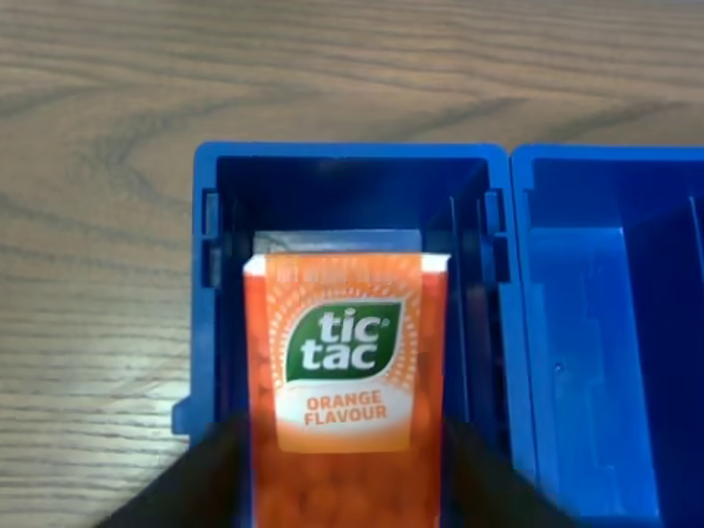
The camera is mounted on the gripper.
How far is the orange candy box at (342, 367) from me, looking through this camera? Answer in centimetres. 8.5 centimetres.
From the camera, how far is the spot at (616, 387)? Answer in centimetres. 22.9 centimetres.
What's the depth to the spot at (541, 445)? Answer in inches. 5.4 inches.
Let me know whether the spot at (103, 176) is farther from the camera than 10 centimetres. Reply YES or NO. YES.
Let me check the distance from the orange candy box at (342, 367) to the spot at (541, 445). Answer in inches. 3.3 inches.
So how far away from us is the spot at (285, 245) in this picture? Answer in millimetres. 223 millimetres.
